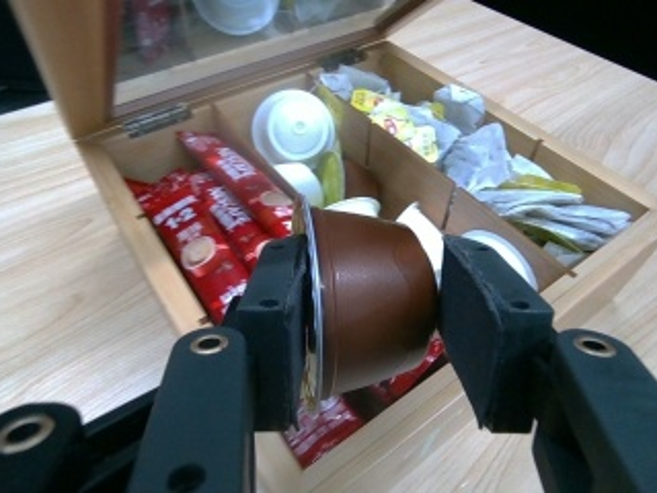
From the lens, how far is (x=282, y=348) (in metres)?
0.07

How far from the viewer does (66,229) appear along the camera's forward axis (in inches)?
12.01

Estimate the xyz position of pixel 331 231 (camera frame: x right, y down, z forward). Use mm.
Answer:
(1, -3, 97)

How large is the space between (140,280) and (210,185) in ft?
0.28

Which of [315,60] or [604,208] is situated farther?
[315,60]

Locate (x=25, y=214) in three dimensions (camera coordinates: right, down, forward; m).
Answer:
(-0.213, -0.022, 0.313)

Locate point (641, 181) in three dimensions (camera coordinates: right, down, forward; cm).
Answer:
(24.6, -5.1, 34.7)

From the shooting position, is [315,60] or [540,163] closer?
[540,163]

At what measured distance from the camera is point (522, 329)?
69mm

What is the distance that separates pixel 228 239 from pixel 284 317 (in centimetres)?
14.0

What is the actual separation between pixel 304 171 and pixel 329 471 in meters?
0.17

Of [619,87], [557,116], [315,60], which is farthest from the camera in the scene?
[619,87]

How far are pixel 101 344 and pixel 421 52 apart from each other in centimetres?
42.1

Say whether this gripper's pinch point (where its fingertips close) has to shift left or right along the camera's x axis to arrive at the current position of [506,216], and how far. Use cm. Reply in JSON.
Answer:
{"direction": "right", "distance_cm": 7.9}

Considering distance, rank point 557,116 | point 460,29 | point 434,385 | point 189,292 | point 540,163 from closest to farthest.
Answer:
point 434,385 < point 189,292 < point 540,163 < point 557,116 < point 460,29

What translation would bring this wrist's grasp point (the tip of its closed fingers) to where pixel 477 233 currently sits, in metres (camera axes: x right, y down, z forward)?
(0.066, -0.014, 0.113)

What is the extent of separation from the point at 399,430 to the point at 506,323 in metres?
0.09

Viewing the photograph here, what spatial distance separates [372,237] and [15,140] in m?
0.39

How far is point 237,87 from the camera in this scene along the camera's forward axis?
0.28 meters

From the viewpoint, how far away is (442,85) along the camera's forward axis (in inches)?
11.67

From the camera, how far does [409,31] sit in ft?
1.70

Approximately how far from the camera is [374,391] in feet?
0.55

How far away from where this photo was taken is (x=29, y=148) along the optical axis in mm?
363

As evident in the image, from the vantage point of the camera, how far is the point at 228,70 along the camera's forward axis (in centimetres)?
26.3

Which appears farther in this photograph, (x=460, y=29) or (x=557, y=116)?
(x=460, y=29)

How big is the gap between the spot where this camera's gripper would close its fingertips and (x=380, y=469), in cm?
8.1

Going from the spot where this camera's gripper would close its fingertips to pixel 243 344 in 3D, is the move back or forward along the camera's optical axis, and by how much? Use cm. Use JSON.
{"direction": "back", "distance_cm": 4.6}
